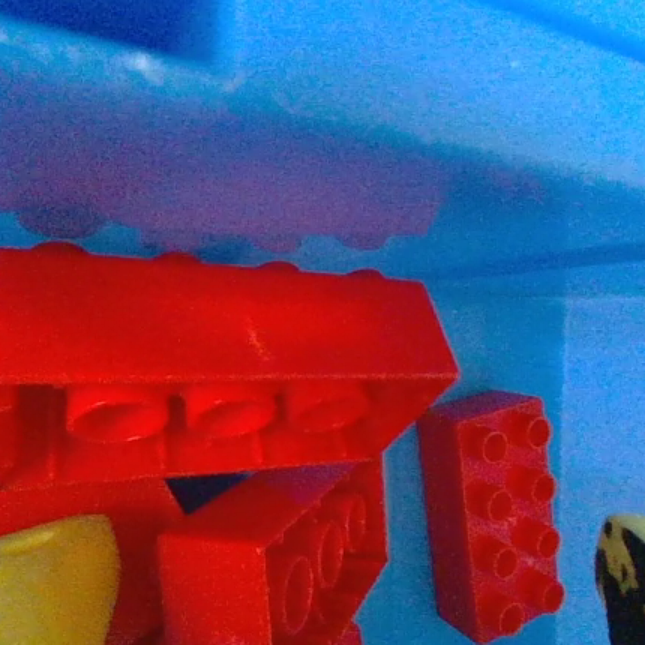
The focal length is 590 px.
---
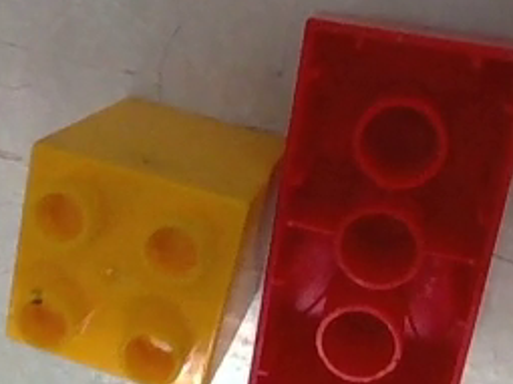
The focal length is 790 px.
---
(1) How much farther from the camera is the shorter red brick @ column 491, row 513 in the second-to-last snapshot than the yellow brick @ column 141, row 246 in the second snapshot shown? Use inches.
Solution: 1.9 inches.
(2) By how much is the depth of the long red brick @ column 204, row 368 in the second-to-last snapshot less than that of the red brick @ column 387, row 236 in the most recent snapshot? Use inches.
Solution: 1.9 inches.
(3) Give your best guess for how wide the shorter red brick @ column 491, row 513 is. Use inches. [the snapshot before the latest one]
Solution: 1.4 inches.
